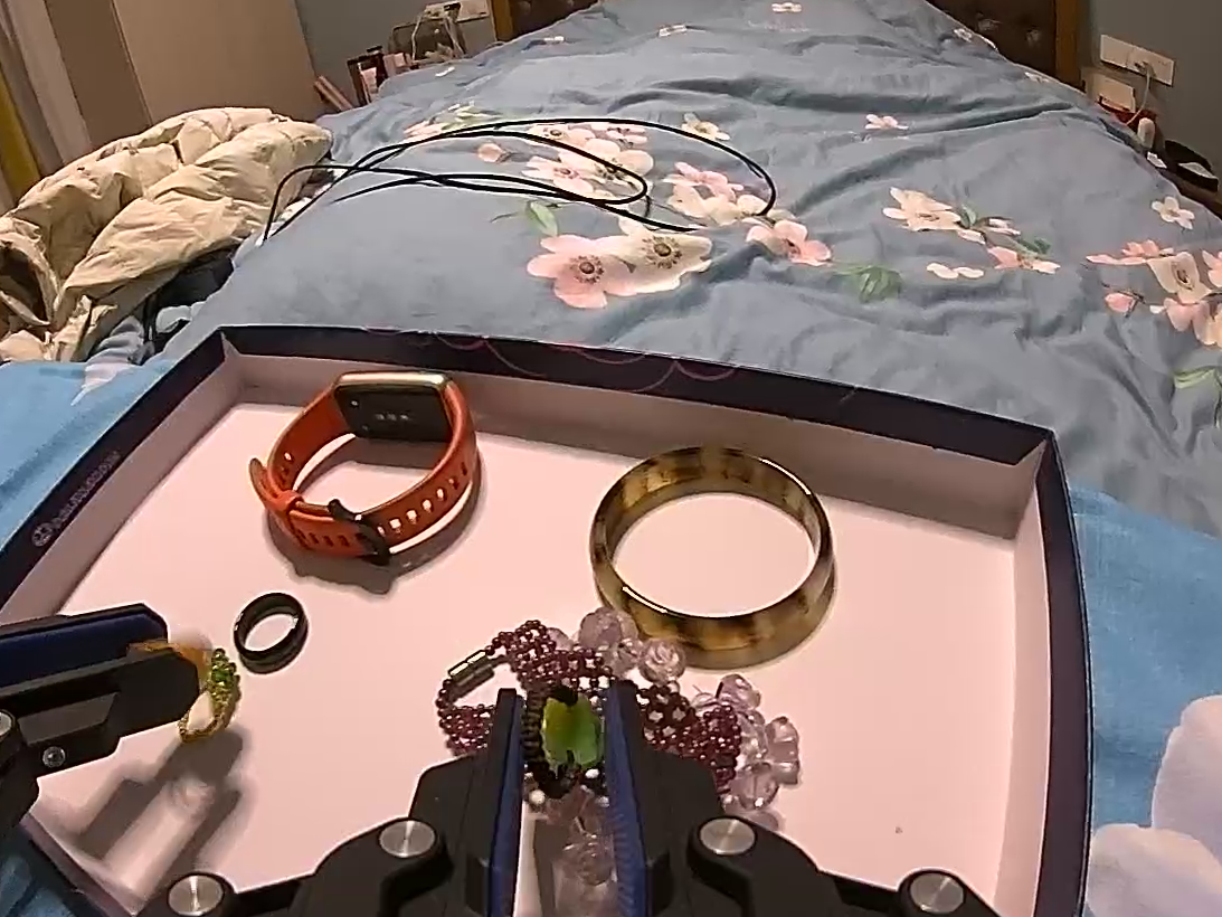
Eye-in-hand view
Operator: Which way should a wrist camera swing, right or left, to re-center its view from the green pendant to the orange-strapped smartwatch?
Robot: left
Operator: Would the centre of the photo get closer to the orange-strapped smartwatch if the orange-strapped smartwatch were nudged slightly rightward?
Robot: yes
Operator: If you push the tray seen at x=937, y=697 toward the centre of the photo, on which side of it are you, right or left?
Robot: right
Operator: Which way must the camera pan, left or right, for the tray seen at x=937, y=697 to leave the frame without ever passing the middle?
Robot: left
